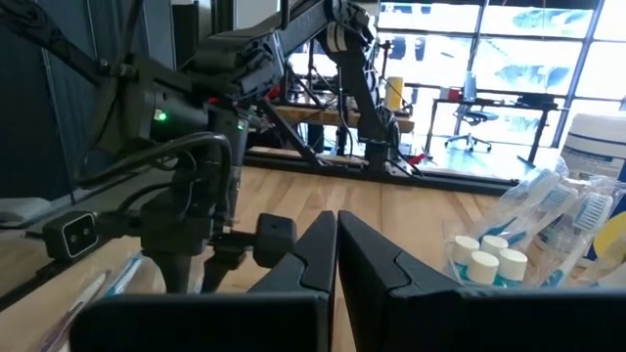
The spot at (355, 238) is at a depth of 83 mm.
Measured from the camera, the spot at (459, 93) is 3594 mm away.
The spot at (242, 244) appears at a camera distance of 291 mm.
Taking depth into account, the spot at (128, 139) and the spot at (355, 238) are 195 mm apart.
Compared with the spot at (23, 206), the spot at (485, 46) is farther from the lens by 2757 mm.
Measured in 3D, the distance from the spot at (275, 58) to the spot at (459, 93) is 3787 mm.
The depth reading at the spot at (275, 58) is 315 mm.
